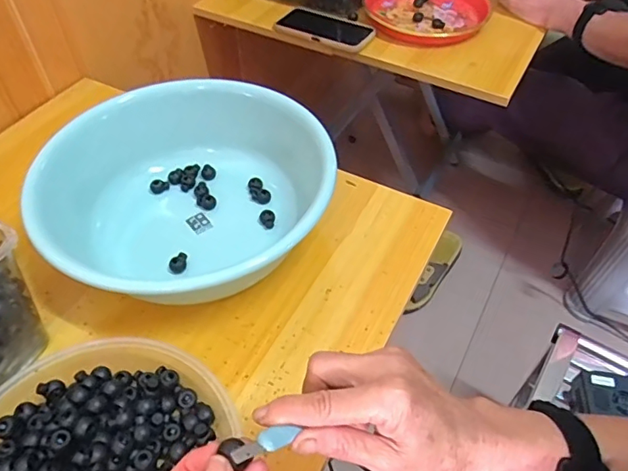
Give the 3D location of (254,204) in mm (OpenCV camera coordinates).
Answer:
(-69, -36, 596)

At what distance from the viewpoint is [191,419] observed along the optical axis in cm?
42.5

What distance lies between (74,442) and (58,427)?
0.68 inches

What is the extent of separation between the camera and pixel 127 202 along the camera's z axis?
1.901 ft

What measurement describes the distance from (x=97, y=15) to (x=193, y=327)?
54.0 centimetres

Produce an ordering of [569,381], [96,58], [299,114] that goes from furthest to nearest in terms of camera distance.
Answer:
[96,58] → [569,381] → [299,114]

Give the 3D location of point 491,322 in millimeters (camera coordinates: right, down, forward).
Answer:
(365, 179, 1046)

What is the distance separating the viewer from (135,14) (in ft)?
2.706

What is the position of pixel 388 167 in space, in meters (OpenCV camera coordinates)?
(0.211, -0.192, 1.426)

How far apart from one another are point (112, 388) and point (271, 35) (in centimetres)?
65.4

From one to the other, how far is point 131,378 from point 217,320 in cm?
9.4

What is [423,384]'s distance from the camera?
299 millimetres

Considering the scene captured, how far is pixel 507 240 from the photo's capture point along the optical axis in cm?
122.2

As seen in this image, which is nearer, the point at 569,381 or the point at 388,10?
the point at 569,381

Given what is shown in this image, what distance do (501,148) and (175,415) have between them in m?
1.098

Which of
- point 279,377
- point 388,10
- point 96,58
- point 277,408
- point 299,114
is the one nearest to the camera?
point 277,408

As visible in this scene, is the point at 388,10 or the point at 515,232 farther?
the point at 515,232

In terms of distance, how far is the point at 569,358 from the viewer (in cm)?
68.1

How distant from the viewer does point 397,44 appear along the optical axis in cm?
83.2

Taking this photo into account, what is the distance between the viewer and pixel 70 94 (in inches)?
30.42

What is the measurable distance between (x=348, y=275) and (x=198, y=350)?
16.9 centimetres

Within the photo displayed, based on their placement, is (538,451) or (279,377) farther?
(279,377)

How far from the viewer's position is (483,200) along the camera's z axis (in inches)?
49.25
